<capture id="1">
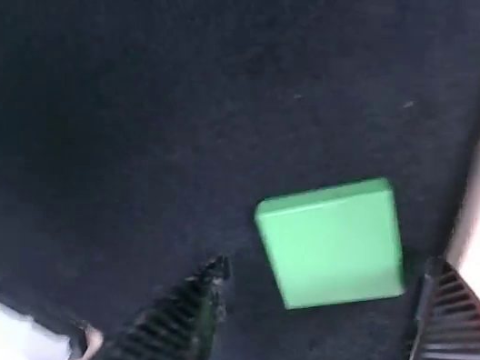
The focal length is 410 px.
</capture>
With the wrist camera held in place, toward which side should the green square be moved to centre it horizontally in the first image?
Left.
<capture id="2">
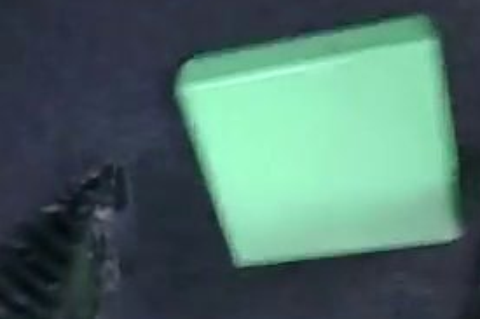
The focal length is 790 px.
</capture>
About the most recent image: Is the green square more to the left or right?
Right.
